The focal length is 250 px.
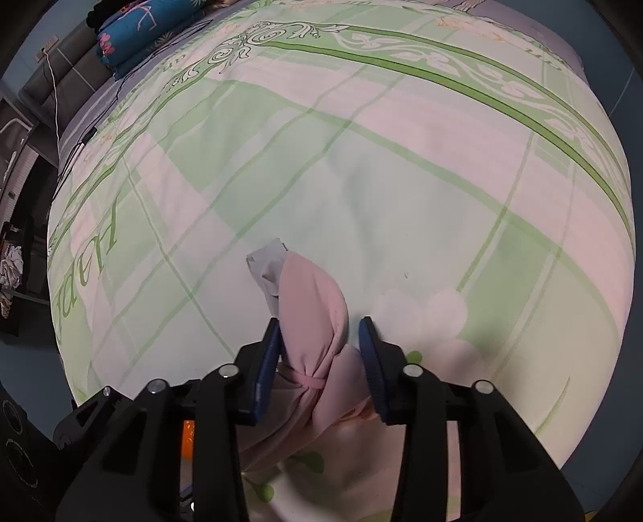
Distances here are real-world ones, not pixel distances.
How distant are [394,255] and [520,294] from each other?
0.076 m

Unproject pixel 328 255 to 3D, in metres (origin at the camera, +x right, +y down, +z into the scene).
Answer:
(0.004, -0.003, 0.141)

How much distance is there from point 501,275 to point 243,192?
17.6cm

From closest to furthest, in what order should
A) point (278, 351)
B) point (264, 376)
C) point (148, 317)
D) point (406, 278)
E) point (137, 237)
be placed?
point (264, 376), point (278, 351), point (406, 278), point (148, 317), point (137, 237)

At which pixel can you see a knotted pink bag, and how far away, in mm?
(311,333), 106 mm

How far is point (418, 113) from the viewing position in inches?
6.12

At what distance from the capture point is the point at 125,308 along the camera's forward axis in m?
0.159

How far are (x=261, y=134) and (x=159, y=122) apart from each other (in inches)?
8.13

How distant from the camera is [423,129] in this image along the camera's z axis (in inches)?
5.90

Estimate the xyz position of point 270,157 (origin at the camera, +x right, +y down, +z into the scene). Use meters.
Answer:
(-0.039, -0.080, 0.175)

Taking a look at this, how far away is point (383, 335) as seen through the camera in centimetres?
11.7

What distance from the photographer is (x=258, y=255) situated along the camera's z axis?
0.473 feet

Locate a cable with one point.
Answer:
[56,101]

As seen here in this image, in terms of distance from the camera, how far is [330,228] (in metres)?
0.147

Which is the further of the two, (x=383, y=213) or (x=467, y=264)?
(x=383, y=213)

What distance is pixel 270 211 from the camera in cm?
16.0

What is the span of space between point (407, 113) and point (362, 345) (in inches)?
6.61

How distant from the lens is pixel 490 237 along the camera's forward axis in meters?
0.115

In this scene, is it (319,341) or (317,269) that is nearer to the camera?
(319,341)
